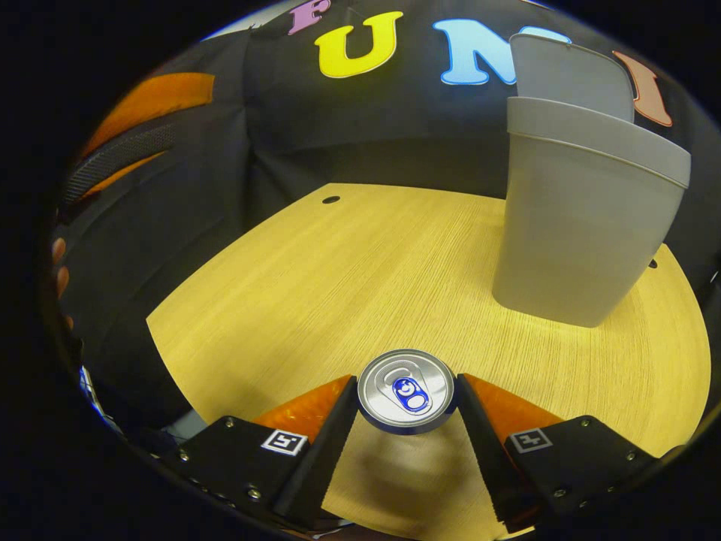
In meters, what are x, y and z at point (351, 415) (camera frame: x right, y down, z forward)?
(-0.010, 0.092, 0.112)

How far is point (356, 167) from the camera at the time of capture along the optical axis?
2.307 feet

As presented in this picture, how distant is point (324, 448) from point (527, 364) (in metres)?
0.254

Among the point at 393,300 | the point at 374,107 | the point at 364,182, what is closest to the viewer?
the point at 393,300

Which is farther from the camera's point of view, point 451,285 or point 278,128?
point 278,128

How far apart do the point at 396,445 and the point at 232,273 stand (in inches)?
18.82

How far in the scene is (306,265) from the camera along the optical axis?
0.445 meters

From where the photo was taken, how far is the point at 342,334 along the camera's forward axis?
12.06 inches

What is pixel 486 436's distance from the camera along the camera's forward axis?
0.212 ft

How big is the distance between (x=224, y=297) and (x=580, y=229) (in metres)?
0.566

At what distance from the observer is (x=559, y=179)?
14.0 cm

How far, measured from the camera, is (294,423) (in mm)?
85

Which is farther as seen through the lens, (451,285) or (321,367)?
(451,285)

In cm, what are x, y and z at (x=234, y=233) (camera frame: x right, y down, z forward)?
(-55.5, -18.2, 92.7)

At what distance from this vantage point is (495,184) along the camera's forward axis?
0.512 meters

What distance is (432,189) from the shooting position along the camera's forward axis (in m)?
0.630

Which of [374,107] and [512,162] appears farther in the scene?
[374,107]

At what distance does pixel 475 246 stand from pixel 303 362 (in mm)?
356

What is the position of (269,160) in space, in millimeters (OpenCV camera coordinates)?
(-377, -479, 796)

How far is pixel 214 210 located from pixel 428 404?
3.511 ft

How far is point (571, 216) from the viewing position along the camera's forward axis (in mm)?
152

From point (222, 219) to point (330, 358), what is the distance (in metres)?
0.900

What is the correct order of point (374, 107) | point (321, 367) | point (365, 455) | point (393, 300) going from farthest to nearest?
1. point (374, 107)
2. point (393, 300)
3. point (321, 367)
4. point (365, 455)
